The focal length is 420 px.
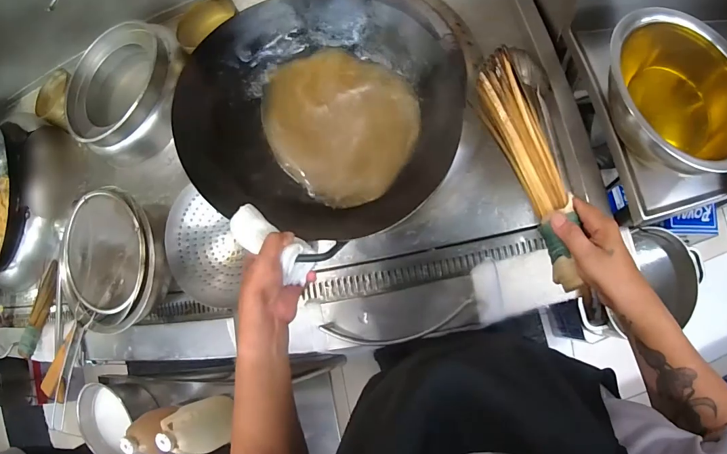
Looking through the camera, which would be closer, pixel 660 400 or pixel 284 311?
pixel 660 400

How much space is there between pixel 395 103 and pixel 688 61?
500 mm

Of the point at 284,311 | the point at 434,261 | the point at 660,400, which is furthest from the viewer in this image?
the point at 434,261

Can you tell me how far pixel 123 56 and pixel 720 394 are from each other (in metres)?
1.34

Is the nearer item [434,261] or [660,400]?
[660,400]

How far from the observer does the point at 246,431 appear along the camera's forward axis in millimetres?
402

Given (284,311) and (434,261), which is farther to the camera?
(434,261)

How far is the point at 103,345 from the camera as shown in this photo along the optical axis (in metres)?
0.79

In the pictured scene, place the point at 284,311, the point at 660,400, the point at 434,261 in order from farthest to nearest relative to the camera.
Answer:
the point at 434,261 > the point at 284,311 > the point at 660,400

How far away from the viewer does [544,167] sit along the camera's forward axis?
41.9 centimetres

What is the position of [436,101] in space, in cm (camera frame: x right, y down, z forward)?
(11.2, -19.5, 62.7)

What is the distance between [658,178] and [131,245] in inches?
38.23

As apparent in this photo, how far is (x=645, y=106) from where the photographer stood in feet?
1.76

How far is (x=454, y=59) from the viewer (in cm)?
64.0

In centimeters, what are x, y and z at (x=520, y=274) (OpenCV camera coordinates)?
(24.5, 7.9, 62.9)

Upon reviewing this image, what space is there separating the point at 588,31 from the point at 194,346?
988 mm

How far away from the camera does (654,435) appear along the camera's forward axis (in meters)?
0.22

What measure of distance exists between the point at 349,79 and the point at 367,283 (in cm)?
37.2

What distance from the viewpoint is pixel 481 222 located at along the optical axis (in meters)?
0.76

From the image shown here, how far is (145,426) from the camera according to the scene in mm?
555

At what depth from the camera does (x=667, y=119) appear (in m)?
0.55

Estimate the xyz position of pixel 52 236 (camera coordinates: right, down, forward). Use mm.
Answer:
(-863, 54, 925)

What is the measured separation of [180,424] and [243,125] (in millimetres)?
498
